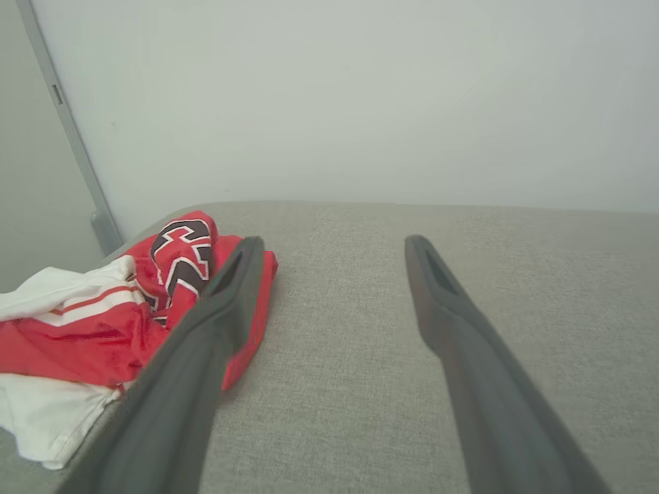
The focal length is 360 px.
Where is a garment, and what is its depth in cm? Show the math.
Pixel: (48, 409)
Endpoints: (32, 460), (45, 377)
Apparent span = √((45 - 32)² + (460 - 377)²) = 84 px
Physical span ≈ 4.8 cm
Distance = focal length × physical span / apparent span = 360 × 4.8 / 84 = 20.6 cm
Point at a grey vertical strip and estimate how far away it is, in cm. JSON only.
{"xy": [103, 220], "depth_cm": 81.7}
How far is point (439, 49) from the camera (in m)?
0.55
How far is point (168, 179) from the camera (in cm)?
76.0
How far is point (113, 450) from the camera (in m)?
0.05
